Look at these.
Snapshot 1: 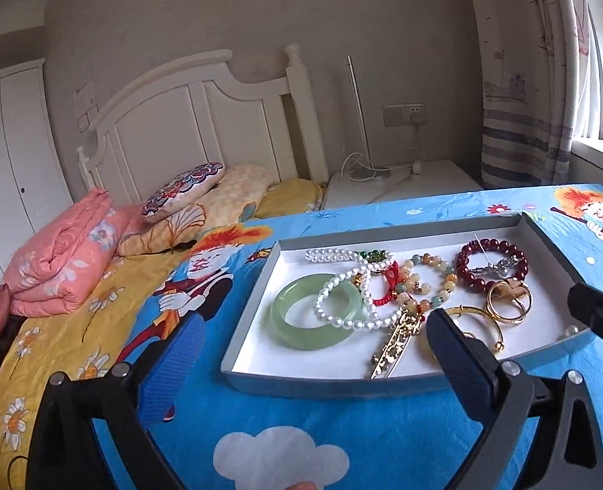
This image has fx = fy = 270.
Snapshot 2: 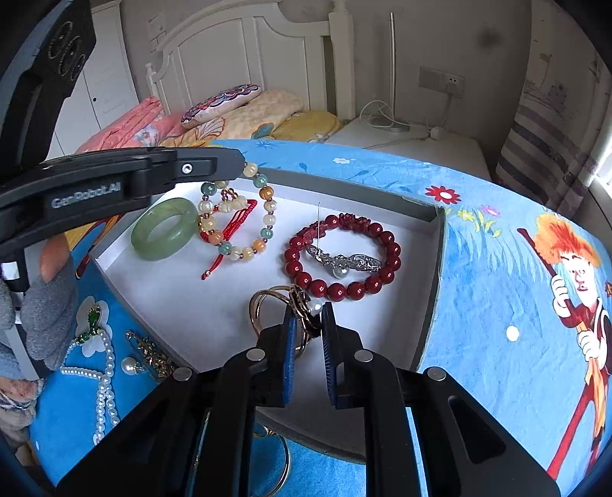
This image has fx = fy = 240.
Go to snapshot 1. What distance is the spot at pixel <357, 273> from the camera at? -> Approximately 9.9 inches
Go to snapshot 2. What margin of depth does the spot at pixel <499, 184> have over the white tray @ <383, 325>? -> Approximately 14.2 inches
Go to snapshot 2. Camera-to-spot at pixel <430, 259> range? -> Approximately 5.7 inches
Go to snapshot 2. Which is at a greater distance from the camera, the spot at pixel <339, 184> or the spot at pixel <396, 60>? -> The spot at pixel <396, 60>
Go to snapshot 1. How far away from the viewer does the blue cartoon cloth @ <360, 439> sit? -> Approximately 5.2 inches
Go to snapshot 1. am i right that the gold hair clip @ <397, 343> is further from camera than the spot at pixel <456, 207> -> No
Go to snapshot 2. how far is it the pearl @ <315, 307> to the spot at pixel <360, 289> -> Approximately 1.5 inches
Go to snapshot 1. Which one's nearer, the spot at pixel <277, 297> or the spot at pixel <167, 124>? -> The spot at pixel <277, 297>
